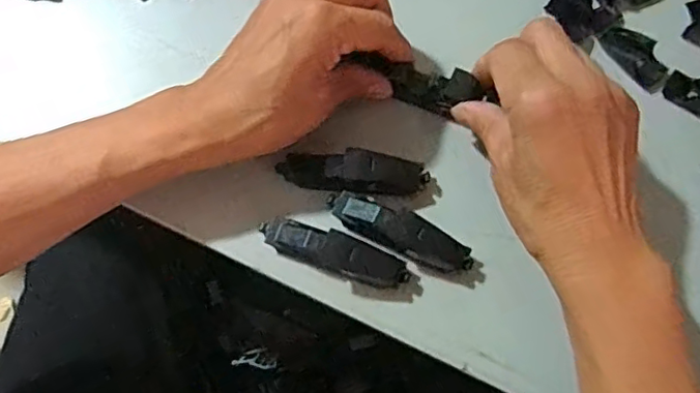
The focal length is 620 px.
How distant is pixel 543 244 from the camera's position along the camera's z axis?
281 millimetres

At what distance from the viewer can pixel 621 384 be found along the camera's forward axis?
0.860 feet

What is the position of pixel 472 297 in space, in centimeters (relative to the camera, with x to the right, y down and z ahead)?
(6.6, 5.4, 33.3)

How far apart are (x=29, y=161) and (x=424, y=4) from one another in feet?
0.784

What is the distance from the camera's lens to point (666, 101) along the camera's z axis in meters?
0.359

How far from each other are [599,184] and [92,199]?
0.241 m

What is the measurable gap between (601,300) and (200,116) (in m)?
0.204

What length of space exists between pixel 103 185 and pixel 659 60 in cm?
31.7

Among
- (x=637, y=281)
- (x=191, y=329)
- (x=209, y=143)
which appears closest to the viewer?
(x=637, y=281)

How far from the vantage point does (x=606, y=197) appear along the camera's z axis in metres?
0.272

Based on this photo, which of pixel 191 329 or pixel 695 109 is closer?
pixel 695 109

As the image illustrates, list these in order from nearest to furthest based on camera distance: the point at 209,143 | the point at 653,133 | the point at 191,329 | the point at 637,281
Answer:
1. the point at 637,281
2. the point at 209,143
3. the point at 653,133
4. the point at 191,329

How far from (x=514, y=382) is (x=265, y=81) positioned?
197 millimetres

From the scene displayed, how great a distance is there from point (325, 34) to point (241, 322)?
31.2 cm

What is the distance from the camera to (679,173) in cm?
34.8

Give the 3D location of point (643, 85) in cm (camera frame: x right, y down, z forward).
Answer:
(17.1, -6.5, 36.3)

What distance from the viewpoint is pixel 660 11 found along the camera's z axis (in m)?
0.376

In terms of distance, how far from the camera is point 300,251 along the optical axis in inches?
12.67

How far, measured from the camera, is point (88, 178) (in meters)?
0.303

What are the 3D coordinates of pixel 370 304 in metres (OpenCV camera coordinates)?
(0.011, 0.058, 0.332)

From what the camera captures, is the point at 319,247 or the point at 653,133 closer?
the point at 319,247

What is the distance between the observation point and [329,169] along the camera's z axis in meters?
0.331

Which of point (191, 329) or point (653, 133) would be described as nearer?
point (653, 133)
